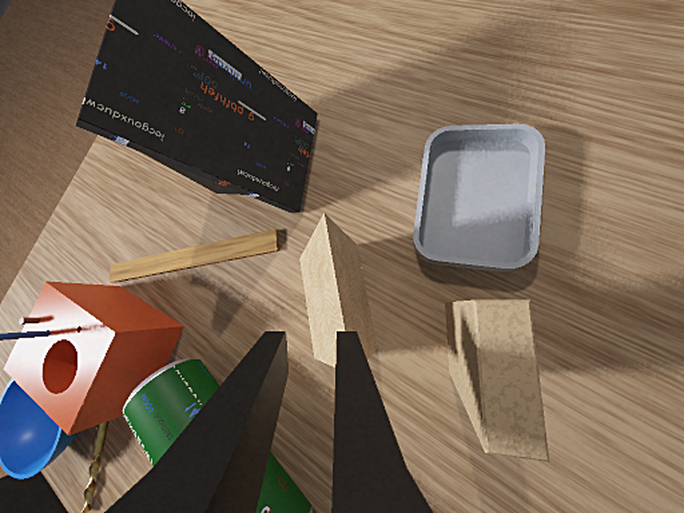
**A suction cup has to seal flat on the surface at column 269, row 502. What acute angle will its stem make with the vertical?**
around 63°

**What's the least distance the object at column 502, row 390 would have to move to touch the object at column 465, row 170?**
around 2 centimetres

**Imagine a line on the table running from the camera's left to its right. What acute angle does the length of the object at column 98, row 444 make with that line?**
around 85°

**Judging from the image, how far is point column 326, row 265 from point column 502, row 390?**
around 9 centimetres

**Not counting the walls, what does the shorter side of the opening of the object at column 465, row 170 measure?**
around 6 centimetres

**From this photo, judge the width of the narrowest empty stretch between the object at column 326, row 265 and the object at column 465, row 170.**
around 4 centimetres

